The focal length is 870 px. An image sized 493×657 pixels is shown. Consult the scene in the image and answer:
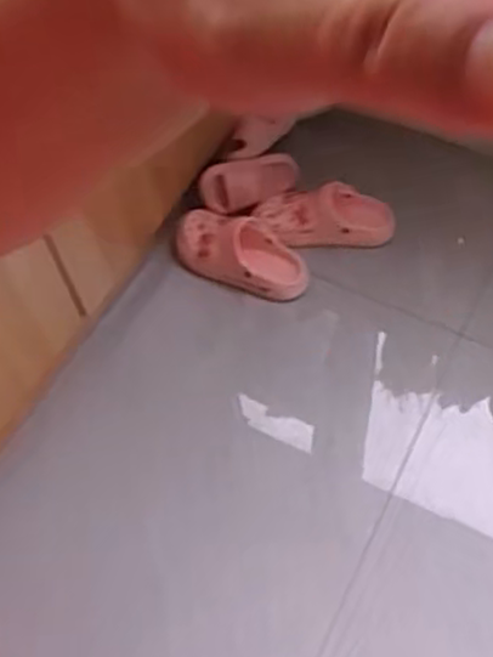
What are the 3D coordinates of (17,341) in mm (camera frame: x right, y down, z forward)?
(-318, 15, 1262)

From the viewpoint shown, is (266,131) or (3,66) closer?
(3,66)

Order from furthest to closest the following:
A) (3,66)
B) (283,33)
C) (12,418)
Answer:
(12,418) > (3,66) > (283,33)

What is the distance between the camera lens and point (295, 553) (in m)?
1.380

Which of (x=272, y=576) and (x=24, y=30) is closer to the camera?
(x=24, y=30)

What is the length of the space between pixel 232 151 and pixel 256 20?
1.425 metres

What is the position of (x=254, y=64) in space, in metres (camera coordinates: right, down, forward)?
(0.001, -0.043, 0.139)

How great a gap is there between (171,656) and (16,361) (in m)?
0.480

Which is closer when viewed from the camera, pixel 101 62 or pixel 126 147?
pixel 101 62

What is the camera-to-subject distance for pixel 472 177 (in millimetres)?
1526

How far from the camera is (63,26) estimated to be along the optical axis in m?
0.198

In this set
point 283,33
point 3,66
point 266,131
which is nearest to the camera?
point 283,33

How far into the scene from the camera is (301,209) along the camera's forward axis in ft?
4.899

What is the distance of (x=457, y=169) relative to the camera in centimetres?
152.5

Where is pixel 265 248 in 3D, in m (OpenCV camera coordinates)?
(0.033, -0.139, 1.492)

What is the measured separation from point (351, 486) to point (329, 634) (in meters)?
0.215

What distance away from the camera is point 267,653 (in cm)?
131.9

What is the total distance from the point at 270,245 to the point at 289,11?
136.9 cm

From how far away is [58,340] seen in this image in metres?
1.351

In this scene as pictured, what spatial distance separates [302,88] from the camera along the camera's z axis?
13.9 cm

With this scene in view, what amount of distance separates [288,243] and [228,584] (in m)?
0.562

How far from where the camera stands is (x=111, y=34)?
18.5 centimetres

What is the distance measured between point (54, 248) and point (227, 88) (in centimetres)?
114.8
